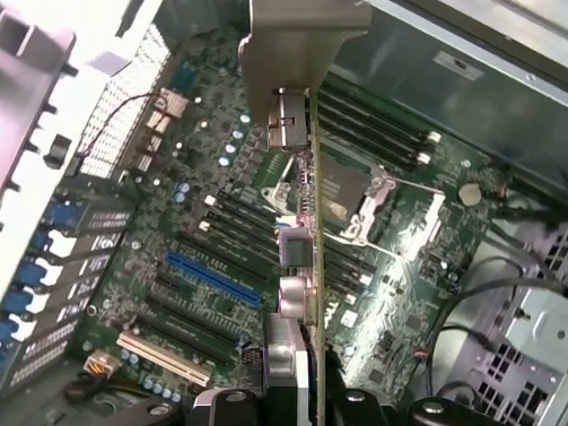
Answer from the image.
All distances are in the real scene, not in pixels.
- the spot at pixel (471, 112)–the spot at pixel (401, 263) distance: 5 inches
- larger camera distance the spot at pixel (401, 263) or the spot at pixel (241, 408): The spot at pixel (401, 263)
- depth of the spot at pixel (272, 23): 4 inches
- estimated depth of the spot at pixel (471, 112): 13 inches
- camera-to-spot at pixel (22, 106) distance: 16 inches
